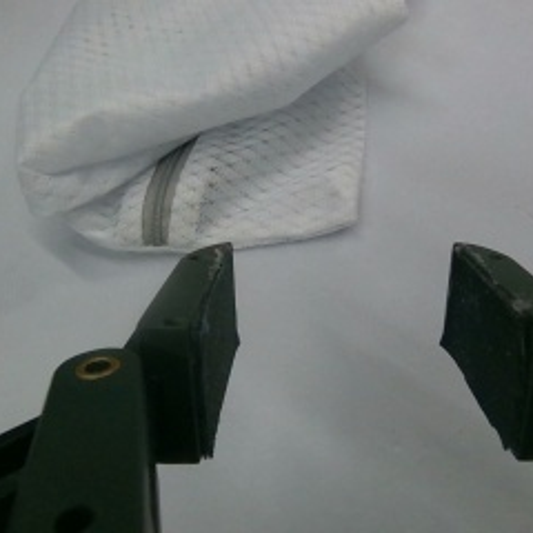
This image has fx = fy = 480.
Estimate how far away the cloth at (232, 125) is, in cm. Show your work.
Physical size ≈ 12.6 cm
Edge pixels: (18, 125), (363, 125)
Size in the image = 363 − 18 = 345 px
Depth = focal length × physical size / size in the image = 480 × 12.6 / 345 = 17.5 cm
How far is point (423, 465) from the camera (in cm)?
13.0
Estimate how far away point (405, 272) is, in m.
0.163
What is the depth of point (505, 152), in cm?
18.4
